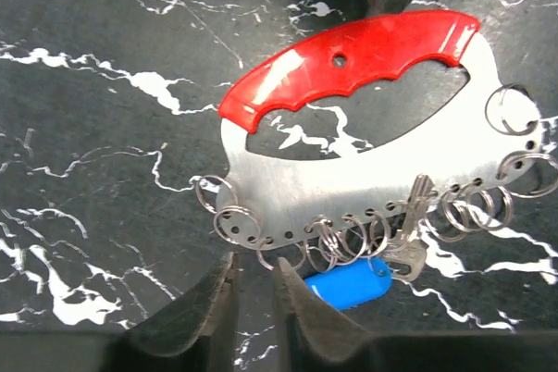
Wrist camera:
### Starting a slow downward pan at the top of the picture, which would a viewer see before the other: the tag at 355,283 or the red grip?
the red grip

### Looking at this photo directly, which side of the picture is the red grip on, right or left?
right

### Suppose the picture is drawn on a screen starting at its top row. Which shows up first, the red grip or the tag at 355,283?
the red grip

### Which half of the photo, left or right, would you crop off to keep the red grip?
left

